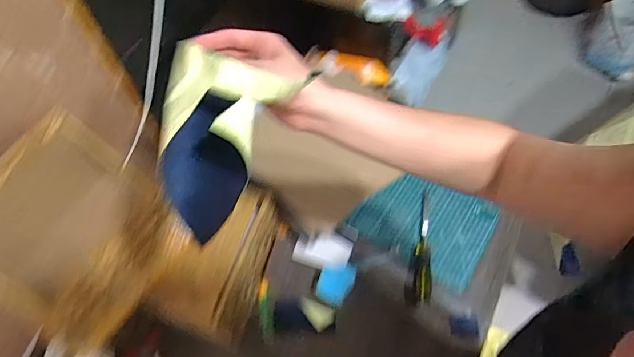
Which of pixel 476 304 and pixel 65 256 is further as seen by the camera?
pixel 476 304

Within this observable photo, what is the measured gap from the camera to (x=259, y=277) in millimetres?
818

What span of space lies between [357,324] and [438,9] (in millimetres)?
1138

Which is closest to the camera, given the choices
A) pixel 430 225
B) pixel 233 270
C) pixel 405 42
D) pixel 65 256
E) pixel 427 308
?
pixel 65 256

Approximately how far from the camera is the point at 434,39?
1.615 meters

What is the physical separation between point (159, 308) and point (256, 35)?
50.8cm

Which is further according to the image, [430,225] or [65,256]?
[430,225]

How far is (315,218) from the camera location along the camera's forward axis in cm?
86.3

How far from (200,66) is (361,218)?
62.2 cm

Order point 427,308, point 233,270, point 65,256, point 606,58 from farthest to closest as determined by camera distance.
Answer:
point 606,58 → point 427,308 → point 233,270 → point 65,256

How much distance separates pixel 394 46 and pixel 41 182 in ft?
3.936

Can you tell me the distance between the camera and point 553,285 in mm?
1574

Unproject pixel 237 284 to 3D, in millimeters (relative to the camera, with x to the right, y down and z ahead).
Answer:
(-135, 180, 729)

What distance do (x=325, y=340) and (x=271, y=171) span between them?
0.327m

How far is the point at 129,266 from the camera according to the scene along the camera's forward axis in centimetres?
62.9

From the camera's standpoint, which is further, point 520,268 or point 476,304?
point 520,268

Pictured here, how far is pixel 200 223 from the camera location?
35.2cm

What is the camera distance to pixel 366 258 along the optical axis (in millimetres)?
850

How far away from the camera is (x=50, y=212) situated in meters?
0.589

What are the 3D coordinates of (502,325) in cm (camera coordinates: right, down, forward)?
(58.6, 46.3, 134.5)

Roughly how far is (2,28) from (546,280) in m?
1.724

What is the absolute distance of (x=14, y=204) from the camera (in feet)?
1.850

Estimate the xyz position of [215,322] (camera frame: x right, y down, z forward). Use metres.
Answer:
(-0.175, 0.248, 0.732)
